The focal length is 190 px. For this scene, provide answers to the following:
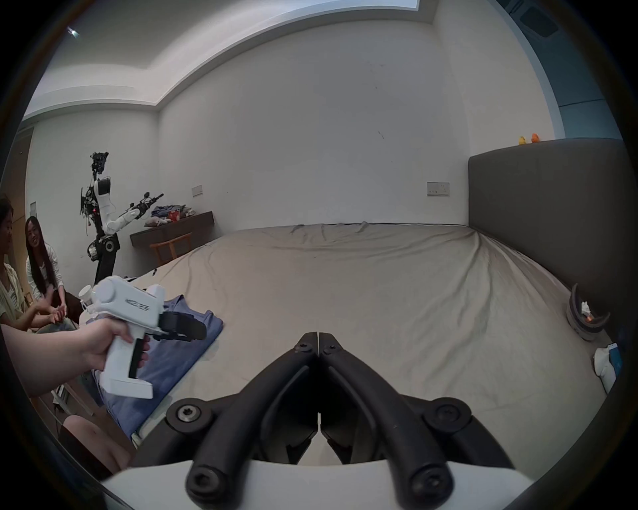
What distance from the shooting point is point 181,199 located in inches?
68.20

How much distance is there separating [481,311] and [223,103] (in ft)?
7.30

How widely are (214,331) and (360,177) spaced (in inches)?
49.04

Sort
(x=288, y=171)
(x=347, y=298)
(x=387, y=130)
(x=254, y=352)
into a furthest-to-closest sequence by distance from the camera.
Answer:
(x=288, y=171) > (x=387, y=130) > (x=347, y=298) > (x=254, y=352)

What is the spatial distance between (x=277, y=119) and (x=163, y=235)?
1321 mm

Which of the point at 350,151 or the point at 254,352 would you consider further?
the point at 350,151

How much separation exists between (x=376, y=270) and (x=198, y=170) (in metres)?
1.94

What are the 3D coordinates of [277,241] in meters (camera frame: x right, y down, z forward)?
(-0.241, -0.079, 1.090)

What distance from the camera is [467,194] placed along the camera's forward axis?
3.376 feet

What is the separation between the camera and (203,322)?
0.41 meters

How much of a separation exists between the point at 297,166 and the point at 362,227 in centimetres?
67.5

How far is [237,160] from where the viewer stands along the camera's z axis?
4.656ft

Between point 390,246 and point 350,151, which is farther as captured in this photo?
point 350,151

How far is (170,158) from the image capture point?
62.43 inches

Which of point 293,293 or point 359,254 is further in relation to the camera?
point 359,254

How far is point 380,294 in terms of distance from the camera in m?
0.47

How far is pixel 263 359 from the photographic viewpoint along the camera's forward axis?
0.31 m

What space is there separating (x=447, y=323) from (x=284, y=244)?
85.4cm

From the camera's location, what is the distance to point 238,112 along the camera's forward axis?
1.25m

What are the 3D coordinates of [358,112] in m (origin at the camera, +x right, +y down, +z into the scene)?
(0.273, -1.000, 1.061)

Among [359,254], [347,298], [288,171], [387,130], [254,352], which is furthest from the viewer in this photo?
[288,171]

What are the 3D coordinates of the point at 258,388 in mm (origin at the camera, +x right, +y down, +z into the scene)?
(-22, 49, 56)

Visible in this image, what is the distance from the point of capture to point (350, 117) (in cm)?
109.0
